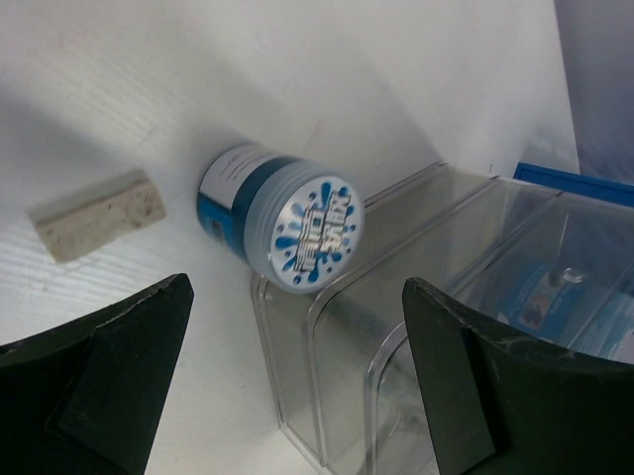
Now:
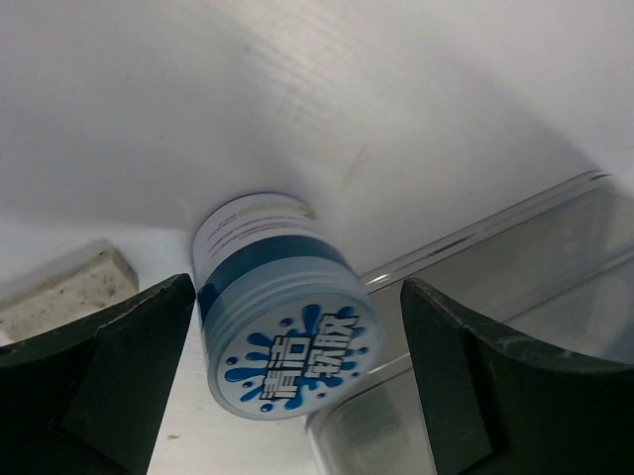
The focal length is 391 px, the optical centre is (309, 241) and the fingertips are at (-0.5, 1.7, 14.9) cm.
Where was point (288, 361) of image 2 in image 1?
[311, 234]
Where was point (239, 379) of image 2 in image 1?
[283, 247]
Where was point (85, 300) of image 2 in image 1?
[126, 218]
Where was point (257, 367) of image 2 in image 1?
[294, 237]
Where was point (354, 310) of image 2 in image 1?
[347, 189]
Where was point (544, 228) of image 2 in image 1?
[419, 196]
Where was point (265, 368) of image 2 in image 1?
[298, 239]
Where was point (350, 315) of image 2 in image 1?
[345, 194]
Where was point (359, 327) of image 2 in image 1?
[350, 206]
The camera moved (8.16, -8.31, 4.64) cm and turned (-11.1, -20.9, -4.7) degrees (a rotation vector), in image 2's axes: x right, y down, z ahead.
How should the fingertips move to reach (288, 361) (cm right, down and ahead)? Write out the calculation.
Same point in image 1: (311, 234)
Lens distortion: small
Without the rotation = (311, 234) rotated by (11.1, 20.9, 4.7) degrees = (467, 159)
Disparity in y = 159 - 361 = -202 px
Pixels from centre = 159 - 241 = -82 px
Depth = (focal length * move down - pixels from centre * move ahead) / disparity = (391 * (-8.31) - (-82) * 4.64) / (-202) = (-3249.21 - (-380.48)) / (-202) = -2868.73 / (-202) = 14.2 cm
Right of the camera = (x - centre x) * depth / focal length = (288 - 309) * 14.2 / 391 = -0.8 cm
Down from the camera = (y - centre y) * depth / focal length = (361 - 241) * 14.2 / 391 = 4.4 cm
Offset = (right, down, depth) - fingertips = (-0.8, 4.4, 14.2) - (-0.5, 1.7, 14.9) = (-0.3, 2.7, -0.7) cm
Between the fingers? maybe
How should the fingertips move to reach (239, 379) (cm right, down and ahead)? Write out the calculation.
Same point in image 1: (283, 247)
Lens distortion: small
Without the rotation = (283, 247) rotated by (11.1, 20.9, 4.7) degrees = (433, 172)
Disparity in y = 172 - 379 = -207 px
Pixels from centre = 172 - 241 = -69 px
Depth = (focal length * move down - pixels from centre * move ahead) / disparity = (391 * (-8.31) - (-69) * 4.64) / (-207) = (-3249.21 - (-320.16)) / (-207) = -2929.05 / (-207) = 14.2 cm
Right of the camera = (x - centre x) * depth / focal length = (239 - 309) * 14.2 / 391 = -2.5 cm
Down from the camera = (y - centre y) * depth / focal length = (379 - 241) * 14.2 / 391 = 5.0 cm
Offset = (right, down, depth) - fingertips = (-2.5, 5.0, 14.2) - (-0.5, 1.7, 14.9) = (-2.0, 3.3, -0.7) cm
Between the fingers? maybe
